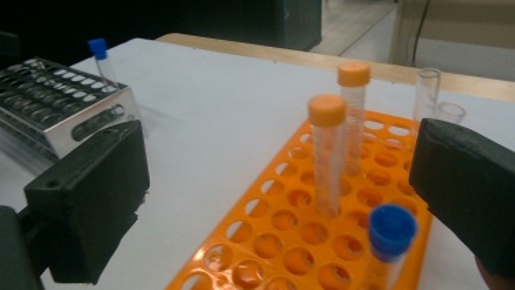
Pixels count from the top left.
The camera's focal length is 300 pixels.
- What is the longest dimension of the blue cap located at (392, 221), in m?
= 0.020
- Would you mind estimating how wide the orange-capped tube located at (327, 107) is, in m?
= 0.017
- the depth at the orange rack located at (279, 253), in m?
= 0.186
